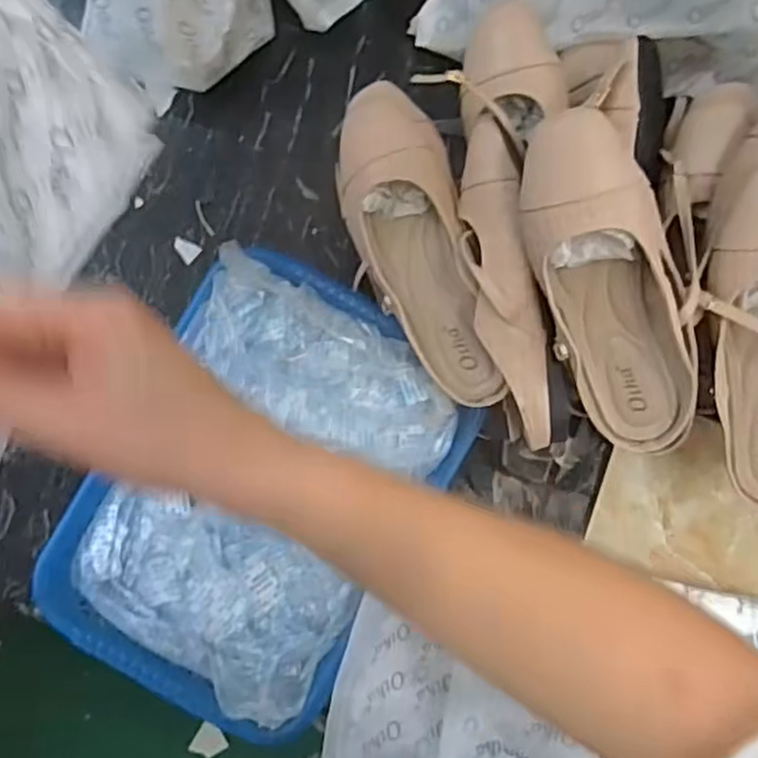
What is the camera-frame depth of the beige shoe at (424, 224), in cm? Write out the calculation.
Edges: (376, 81), (458, 403)
Real span across the line of sight ≈ 23.8 cm
Span in pixels = √((458 − 376)² + (403 − 81)²) = 332 px
Focal length ≈ 710 px
Distance = focal length × real span / span in pixels = 710 × 23.8 / 332 = 50.9 cm
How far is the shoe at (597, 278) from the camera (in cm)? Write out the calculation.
Edges: (558, 112), (654, 451)
Real span across the line of sight ≈ 23.0 cm
Span in pixels = √((654 − 558)² + (451 − 112)²) = 352 px
Distance = focal length × real span / span in pixels = 710 × 23.0 / 352 = 46.4 cm
